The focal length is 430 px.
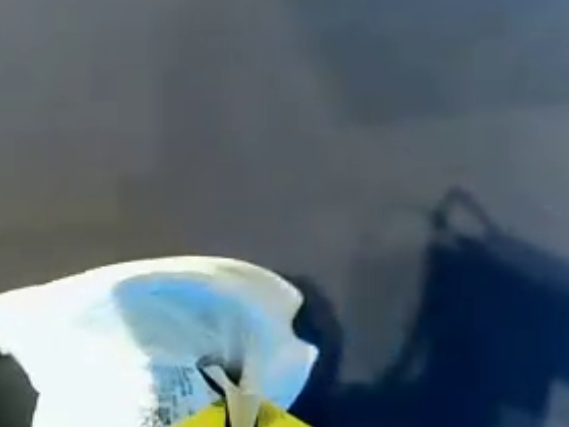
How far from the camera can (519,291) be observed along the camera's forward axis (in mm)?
246

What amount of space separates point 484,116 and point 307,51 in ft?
0.436

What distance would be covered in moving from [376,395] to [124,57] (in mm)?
253

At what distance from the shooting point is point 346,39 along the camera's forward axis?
278 millimetres

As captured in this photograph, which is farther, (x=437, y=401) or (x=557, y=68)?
(x=557, y=68)

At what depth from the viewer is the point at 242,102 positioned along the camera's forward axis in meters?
0.252

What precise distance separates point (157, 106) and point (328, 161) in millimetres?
106

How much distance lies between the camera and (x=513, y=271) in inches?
9.79

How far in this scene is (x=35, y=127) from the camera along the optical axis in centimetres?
22.8

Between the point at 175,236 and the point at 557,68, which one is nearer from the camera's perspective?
the point at 175,236

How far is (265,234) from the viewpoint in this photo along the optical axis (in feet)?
0.755

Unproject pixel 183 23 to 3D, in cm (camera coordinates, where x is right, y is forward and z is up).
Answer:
(-6.5, 26.3, 12.9)

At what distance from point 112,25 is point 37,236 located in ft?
0.496

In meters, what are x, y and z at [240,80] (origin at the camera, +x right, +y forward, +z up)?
(-0.026, 0.256, 0.083)

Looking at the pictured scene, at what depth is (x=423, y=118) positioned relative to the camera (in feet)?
0.882

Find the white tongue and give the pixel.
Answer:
(242,415)

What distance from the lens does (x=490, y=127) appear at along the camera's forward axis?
278 mm

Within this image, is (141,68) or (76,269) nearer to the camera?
(76,269)
